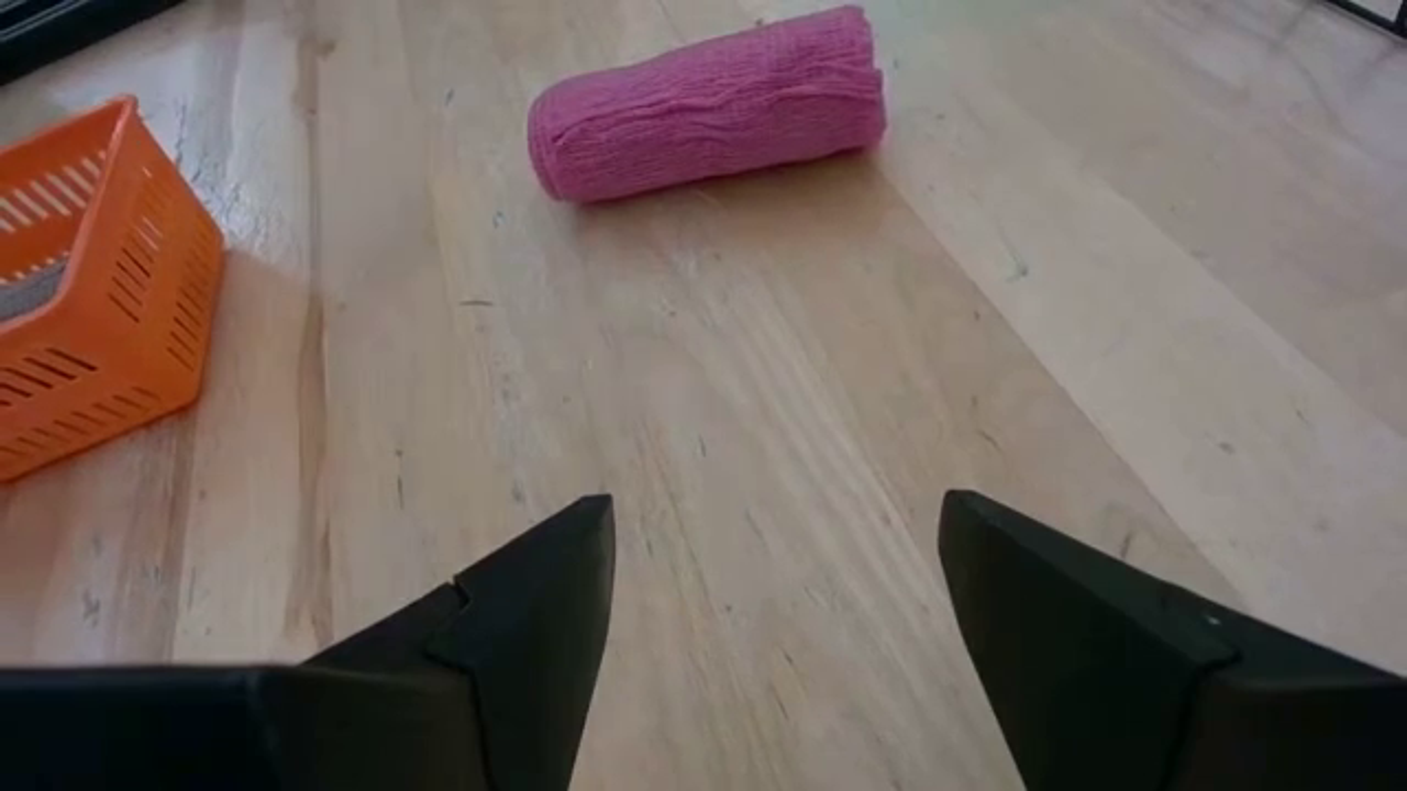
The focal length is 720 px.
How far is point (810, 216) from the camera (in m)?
0.211
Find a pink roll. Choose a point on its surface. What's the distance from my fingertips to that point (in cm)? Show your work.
Where the fingertips would meet: pixel (770, 528), depth ≈ 10.9 cm
Pink roll: pixel (704, 104), depth ≈ 20.6 cm
Forward = object depth − fingertip depth = 20.6 − 10.9 = 9.7 cm
Right of the fingertips ≈ -1.0 cm
Down from the fingertips ≈ -10.6 cm
Distance = √(forward² + right² + down²) = √(9.7² + (-1.0)² + (-10.6)²) = 14.4 cm
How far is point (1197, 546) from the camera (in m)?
0.136
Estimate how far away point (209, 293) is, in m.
0.260
